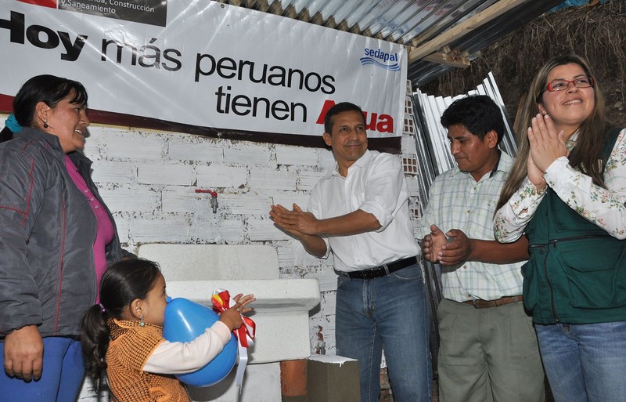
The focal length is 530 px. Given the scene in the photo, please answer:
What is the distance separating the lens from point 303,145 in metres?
3.47

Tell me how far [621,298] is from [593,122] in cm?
58

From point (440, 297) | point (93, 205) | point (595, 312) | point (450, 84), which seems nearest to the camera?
point (595, 312)

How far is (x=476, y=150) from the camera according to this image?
2648 millimetres

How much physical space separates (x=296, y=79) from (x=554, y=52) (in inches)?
111

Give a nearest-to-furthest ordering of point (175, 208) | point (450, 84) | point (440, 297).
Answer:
point (175, 208), point (440, 297), point (450, 84)

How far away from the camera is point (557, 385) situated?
68.9 inches

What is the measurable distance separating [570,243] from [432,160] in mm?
2347

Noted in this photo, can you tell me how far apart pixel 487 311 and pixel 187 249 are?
157 cm

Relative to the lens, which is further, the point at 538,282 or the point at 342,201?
the point at 342,201

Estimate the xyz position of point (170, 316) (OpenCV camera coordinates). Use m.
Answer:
(-0.48, 0.39, 1.78)

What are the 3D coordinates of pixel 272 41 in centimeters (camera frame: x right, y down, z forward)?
(-25, -100, 333)

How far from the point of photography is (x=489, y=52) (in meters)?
5.46

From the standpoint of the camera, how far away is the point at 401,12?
350cm

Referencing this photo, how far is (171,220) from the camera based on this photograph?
9.97 feet

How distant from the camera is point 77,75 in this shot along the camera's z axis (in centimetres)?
277

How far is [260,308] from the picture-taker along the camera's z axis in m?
2.33

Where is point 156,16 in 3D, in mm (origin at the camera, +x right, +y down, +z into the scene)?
(-890, -1047, 3004)

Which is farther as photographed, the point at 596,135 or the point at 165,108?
the point at 165,108

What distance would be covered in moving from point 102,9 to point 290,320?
195 centimetres

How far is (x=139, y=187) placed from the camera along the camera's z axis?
9.76ft

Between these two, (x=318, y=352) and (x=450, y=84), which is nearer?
(x=318, y=352)

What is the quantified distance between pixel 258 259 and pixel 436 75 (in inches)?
83.9
